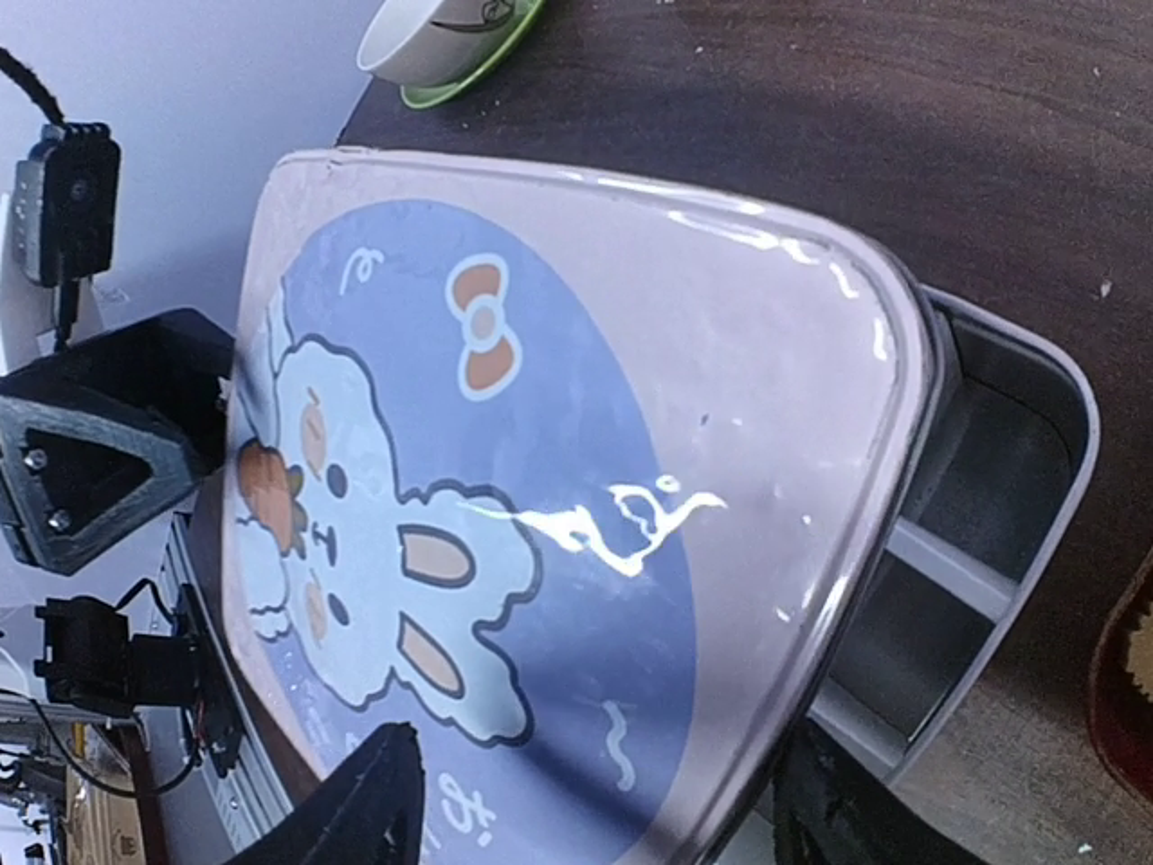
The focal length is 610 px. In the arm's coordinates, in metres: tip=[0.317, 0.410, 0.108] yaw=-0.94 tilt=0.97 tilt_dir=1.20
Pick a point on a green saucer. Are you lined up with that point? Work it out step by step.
Green saucer: pixel (418, 98)
Spot straight below the gripper: (595, 754)
Error right in the image: about -0.186 m
Error up in the image: about 0.360 m
Image right, in the arm's axes = (cos(yaw), sin(yaw)) = (cos(-0.94), sin(-0.94)) = (0.590, -0.808)
Image up, in the arm's axes = (-sin(yaw), cos(yaw)) = (0.808, 0.590)
Move = error right * image right + error up * image up = -0.186 * (0.590, -0.808) + 0.360 * (0.808, 0.590) = (0.181, 0.363) m
New position = tip + move = (0.317, 0.410) + (0.181, 0.363) = (0.498, 0.773) m
Distance to move = sqrt(0.181^2 + 0.363^2) = 0.406 m
Lined up (within 0.02 m)? 0.406 >= 0.02, so no
